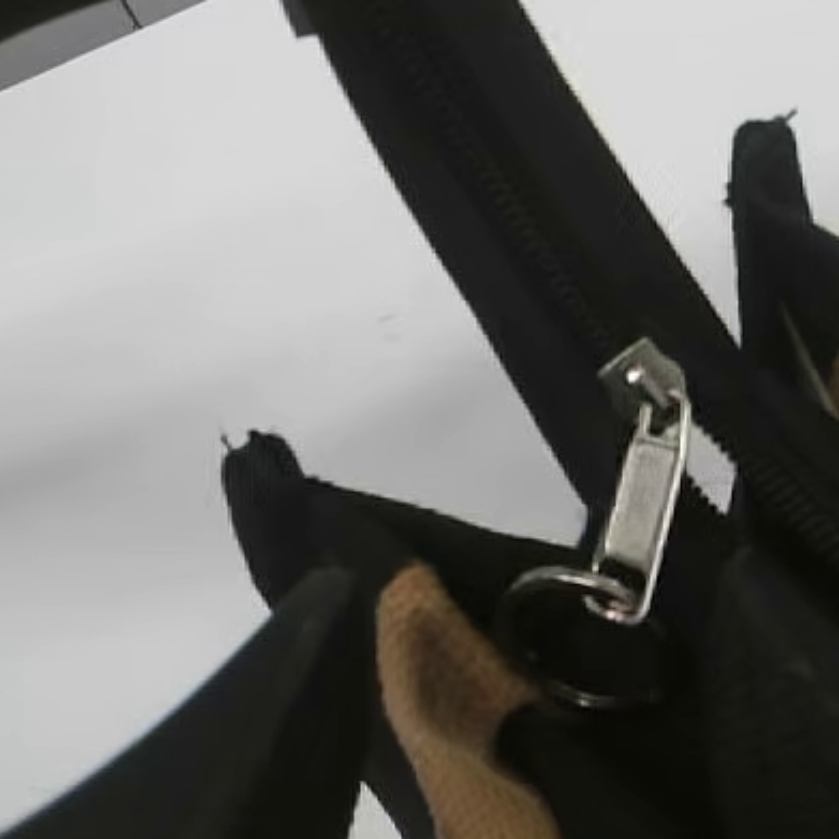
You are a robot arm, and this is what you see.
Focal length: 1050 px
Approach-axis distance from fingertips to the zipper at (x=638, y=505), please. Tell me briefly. The zipper at (x=638, y=505) is 0.7cm ahead.
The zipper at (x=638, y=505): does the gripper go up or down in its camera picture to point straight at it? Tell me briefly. Up from the camera's view.
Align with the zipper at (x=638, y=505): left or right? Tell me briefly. Easy: right.
